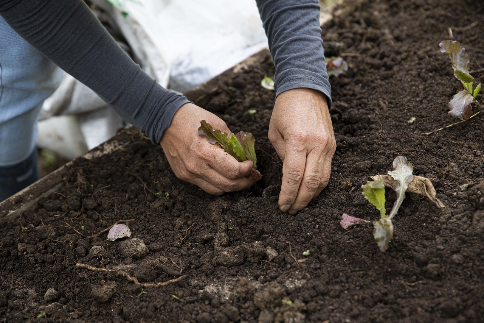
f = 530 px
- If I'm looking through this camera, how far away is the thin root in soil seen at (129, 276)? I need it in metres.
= 0.696
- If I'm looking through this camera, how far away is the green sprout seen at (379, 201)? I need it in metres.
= 0.660
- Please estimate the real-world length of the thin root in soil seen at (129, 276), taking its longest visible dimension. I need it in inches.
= 5.6
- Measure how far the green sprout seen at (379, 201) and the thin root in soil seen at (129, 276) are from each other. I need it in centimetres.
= 33.5
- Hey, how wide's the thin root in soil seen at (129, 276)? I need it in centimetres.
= 0.6
